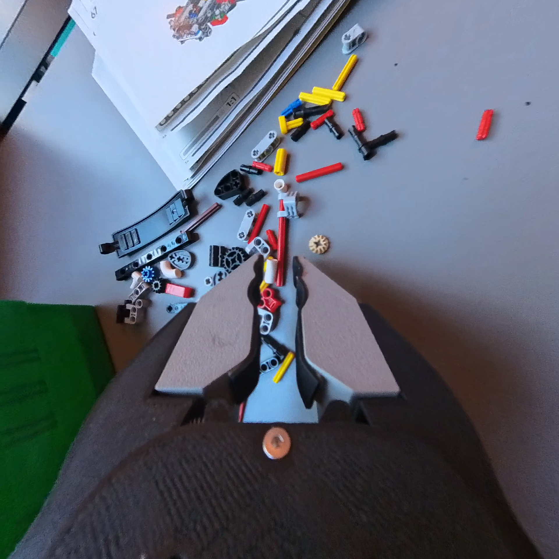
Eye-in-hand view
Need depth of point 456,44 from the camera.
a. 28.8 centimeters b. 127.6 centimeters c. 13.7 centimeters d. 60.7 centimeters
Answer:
c
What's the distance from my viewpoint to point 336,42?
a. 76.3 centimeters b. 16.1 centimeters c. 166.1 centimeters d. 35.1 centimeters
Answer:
b
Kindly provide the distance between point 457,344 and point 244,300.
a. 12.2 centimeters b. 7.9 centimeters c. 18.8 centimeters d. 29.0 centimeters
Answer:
a
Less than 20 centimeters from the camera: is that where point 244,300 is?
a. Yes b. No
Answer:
a
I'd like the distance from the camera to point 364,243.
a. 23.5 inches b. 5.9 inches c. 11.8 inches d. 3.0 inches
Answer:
b
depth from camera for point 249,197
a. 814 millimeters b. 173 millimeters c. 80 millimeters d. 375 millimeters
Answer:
b
